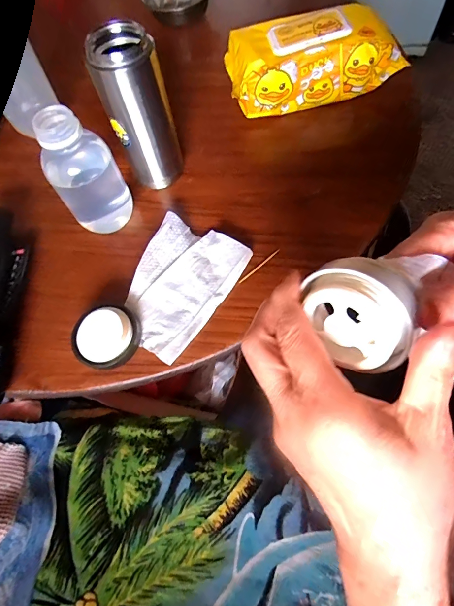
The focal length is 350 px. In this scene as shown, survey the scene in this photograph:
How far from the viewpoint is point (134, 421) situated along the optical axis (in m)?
0.59

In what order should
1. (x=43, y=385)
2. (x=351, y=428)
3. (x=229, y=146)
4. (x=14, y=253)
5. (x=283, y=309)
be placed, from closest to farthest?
(x=351, y=428) → (x=283, y=309) → (x=43, y=385) → (x=14, y=253) → (x=229, y=146)

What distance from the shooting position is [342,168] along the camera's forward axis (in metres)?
0.42

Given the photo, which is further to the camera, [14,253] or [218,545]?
[218,545]

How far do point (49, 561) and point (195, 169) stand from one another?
0.58 metres

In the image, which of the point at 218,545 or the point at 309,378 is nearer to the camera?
the point at 309,378

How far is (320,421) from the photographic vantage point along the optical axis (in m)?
0.17

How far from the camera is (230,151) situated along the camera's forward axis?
457 millimetres

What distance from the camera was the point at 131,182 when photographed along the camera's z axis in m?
0.45

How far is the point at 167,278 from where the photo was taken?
369mm

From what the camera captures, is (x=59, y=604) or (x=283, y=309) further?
(x=59, y=604)

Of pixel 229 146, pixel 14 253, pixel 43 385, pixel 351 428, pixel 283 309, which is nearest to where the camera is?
pixel 351 428

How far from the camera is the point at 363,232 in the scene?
14.89 inches

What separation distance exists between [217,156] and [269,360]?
1.125 feet

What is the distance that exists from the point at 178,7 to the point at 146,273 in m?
0.50

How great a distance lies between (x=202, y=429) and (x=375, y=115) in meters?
0.54

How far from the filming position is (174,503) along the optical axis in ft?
1.74

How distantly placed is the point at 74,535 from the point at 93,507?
0.04 meters

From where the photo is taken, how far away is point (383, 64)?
443 mm

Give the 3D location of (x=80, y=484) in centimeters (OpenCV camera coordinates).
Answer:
(-22.7, 28.0, 54.2)

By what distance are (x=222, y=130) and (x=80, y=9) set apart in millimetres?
452

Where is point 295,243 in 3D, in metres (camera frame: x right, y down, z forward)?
(0.074, -0.065, 0.381)

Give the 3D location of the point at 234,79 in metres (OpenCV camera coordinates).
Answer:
(0.010, -0.302, 0.473)
